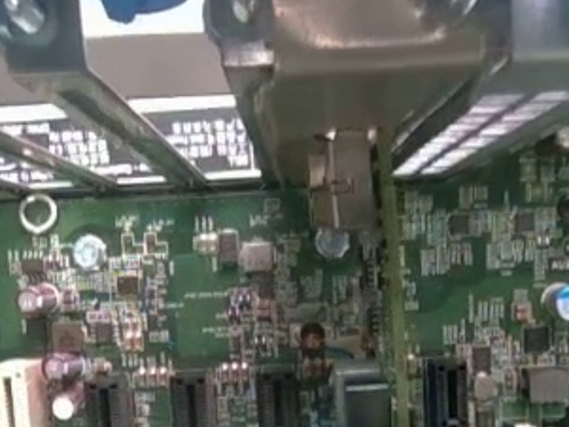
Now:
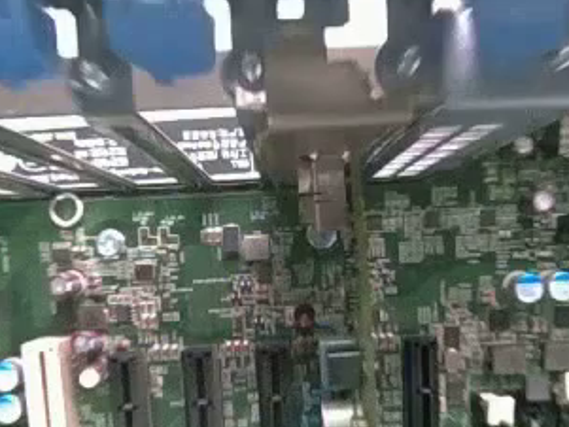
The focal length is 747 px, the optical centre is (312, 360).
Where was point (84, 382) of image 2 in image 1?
[57, 412]
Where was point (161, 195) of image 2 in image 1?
[148, 197]
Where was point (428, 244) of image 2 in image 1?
[454, 253]
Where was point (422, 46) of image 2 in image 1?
out of view
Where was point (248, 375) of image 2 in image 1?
[248, 403]
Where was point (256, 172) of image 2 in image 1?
[257, 170]
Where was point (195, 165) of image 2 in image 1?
[187, 161]
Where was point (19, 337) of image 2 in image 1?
out of view
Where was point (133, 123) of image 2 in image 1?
[87, 88]
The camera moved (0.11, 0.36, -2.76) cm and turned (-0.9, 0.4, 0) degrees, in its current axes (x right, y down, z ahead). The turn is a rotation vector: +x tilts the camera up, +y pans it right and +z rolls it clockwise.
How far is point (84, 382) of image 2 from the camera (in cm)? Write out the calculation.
In image 1: (57, 412)
Lens distortion: small
Without the rotation = (57, 412) rotated by (0.9, -0.4, 0) degrees = (51, 400)
Shift in x = 51 - 84 = -33 px
Pixels from centre = 51 - 312 = -261 px
Depth = (focal length * move right - pixels from centre * move ahead) / shift = (747 * 0.11 - (-261) * (-2.76)) / (-33) = (82.17 - 720.36) / (-33) = -638.19 / (-33) = 19.3 cm
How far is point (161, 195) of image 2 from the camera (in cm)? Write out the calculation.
In image 1: (148, 197)
Lens distortion: small
Without the rotation = (148, 197) rotated by (0.9, -0.4, 0) degrees = (142, 184)
Shift in x = 142 - 161 = -19 px
Pixels from centre = 142 - 312 = -170 px
Depth = (focal length * move right - pixels from centre * move ahead) / shift = (747 * 0.11 - (-170) * (-2.76)) / (-19) = (82.17 - 469.2) / (-19) = -387.03 / (-19) = 20.4 cm
